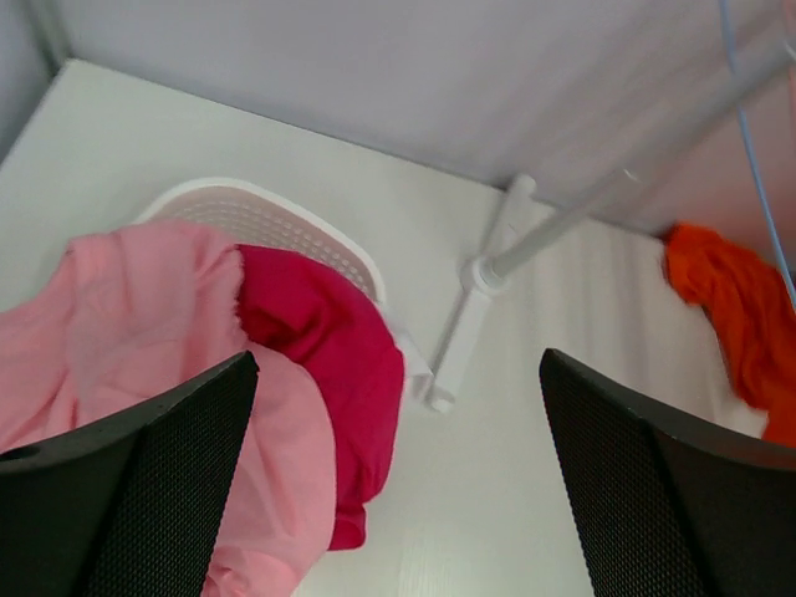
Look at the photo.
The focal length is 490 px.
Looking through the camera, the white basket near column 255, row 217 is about fifty centimetres away.
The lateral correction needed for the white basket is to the left.
